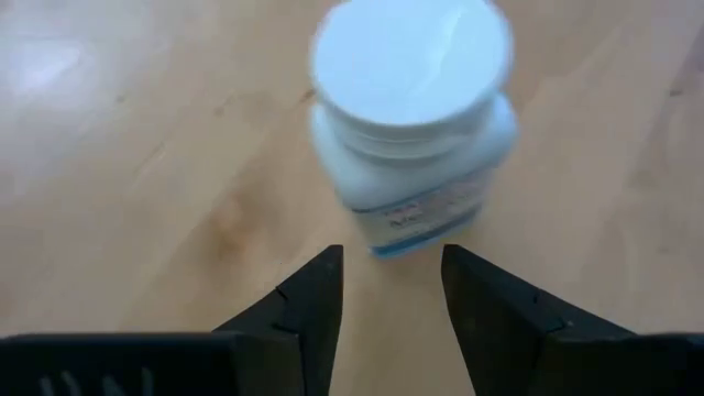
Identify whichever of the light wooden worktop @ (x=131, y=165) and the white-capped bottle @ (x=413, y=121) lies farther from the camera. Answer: light wooden worktop
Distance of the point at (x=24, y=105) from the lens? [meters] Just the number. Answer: 0.21
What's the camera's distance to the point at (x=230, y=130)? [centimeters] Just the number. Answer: 18
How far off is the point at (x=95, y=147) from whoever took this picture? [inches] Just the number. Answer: 7
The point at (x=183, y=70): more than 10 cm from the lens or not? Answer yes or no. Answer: yes
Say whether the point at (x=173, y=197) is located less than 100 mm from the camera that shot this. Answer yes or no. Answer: no
